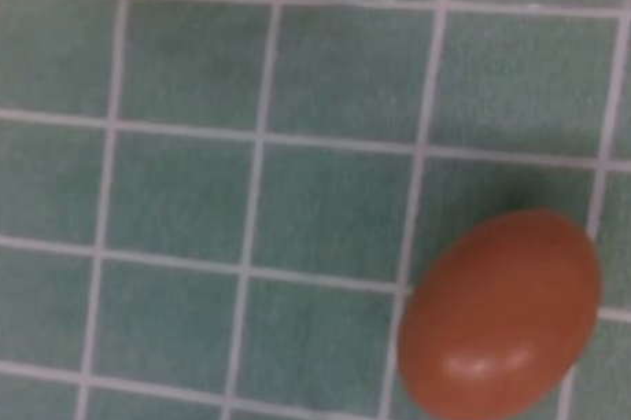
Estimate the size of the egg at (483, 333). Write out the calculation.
Actual span ~ 6.5 cm
Edges: (415, 402), (584, 233)
Apparent span = sqrt((584 - 415)**2 + (402 - 233)**2) = 239 px
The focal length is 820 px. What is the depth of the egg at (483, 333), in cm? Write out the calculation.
Depth = focal length * actual span / apparent span = 820 * 6.5 / 239 = 22.3 cm
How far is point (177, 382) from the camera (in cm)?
28.1
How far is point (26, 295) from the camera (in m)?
0.289
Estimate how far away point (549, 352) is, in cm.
21.6
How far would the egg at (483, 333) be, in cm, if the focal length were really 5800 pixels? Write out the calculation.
Depth = focal length * actual span / apparent span = 5800 * 6.5 / 239 = 157.7 cm
